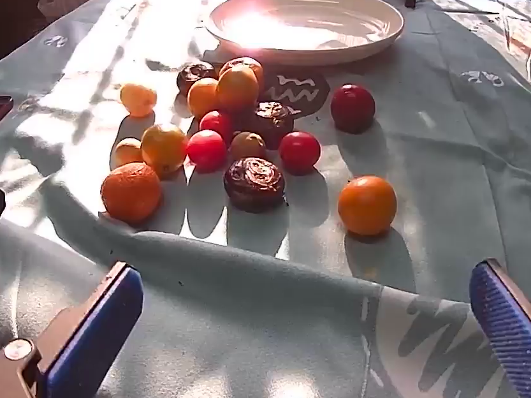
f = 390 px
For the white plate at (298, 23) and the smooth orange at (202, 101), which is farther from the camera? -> The white plate is deeper.
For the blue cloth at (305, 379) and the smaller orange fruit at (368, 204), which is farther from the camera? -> The smaller orange fruit is deeper.
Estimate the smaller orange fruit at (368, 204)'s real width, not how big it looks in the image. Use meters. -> Around 0.037 meters, I'd say.
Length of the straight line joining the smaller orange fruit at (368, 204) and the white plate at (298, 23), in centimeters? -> roughly 36.7 centimeters
